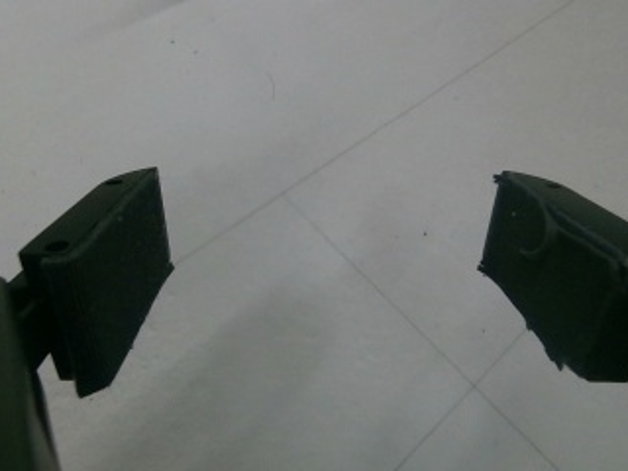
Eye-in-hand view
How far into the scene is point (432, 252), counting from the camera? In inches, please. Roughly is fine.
6 in
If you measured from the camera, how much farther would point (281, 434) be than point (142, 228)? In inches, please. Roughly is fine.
1 in
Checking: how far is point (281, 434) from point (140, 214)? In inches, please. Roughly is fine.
3 in
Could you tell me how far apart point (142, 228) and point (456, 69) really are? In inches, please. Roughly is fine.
7 in
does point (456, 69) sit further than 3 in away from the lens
yes
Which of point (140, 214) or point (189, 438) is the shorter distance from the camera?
point (140, 214)
